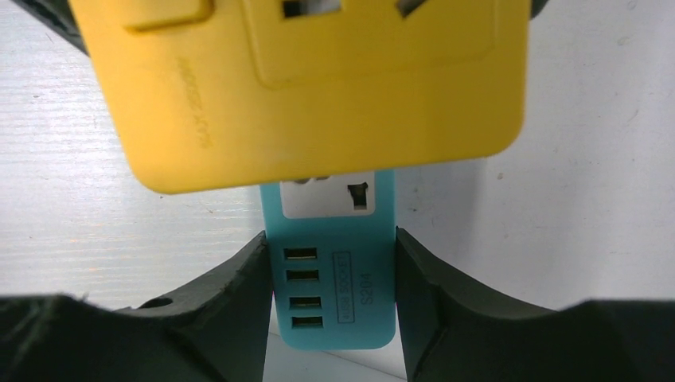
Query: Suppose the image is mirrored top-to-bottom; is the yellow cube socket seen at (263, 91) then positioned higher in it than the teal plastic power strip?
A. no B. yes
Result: A
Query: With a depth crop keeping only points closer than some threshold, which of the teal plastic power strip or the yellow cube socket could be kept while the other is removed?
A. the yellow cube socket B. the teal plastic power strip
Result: A
